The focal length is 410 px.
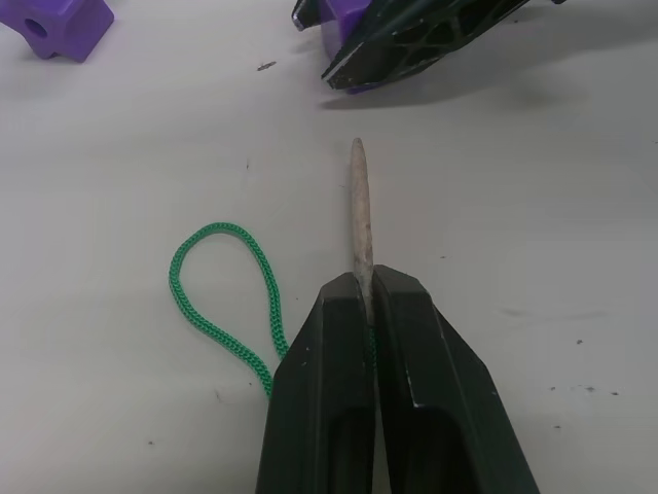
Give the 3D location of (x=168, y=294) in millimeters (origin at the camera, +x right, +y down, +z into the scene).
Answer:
(-41, 13, 107)

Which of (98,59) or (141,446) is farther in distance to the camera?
(98,59)

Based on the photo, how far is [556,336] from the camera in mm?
91

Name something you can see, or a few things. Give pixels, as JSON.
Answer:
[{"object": "lace", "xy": [272, 293]}]

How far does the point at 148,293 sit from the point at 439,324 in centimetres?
7.6

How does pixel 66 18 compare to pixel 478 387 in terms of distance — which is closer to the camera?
pixel 478 387

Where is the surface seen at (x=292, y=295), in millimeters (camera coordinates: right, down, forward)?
(-8, 13, 102)

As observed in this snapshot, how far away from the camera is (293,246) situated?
109mm

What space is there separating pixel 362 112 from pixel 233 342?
0.08 metres

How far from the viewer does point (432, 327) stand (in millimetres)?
69

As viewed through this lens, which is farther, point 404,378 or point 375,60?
point 375,60

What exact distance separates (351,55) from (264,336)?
81 mm

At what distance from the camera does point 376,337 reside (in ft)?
0.27

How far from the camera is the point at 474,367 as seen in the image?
65mm

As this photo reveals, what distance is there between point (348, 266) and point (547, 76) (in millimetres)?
89

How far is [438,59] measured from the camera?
0.12m

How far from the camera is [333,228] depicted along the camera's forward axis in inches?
4.31

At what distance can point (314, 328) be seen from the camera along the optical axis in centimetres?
7.2
